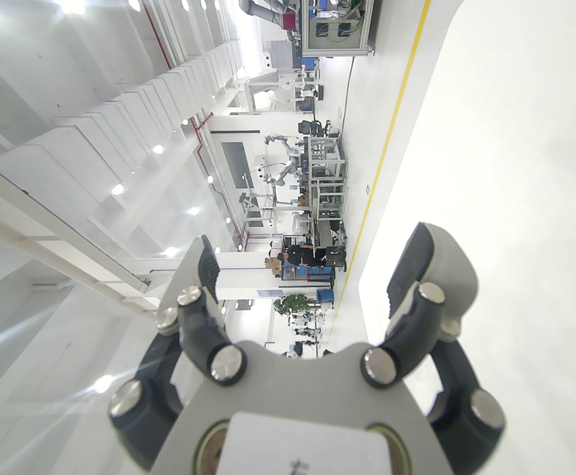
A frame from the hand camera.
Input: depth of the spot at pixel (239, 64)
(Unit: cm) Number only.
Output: 581.3
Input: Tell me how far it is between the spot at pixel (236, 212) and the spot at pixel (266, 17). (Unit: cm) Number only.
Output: 546.9
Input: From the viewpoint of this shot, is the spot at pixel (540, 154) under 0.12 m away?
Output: Nope
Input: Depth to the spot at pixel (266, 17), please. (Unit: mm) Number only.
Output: 2720
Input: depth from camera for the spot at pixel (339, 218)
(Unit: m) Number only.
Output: 4.697
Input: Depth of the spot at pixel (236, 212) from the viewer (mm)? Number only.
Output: 7202
